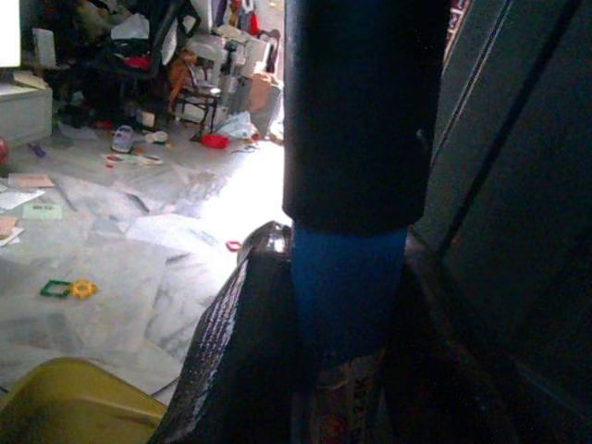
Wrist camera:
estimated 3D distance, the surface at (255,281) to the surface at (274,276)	0.3 centimeters
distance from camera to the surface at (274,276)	6.3 centimeters
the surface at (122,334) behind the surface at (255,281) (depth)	95.2 centimeters
